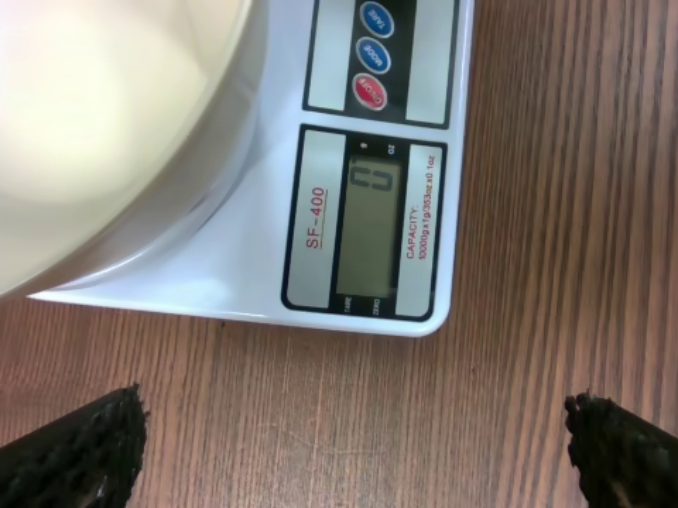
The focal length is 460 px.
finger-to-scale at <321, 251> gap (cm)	7.9
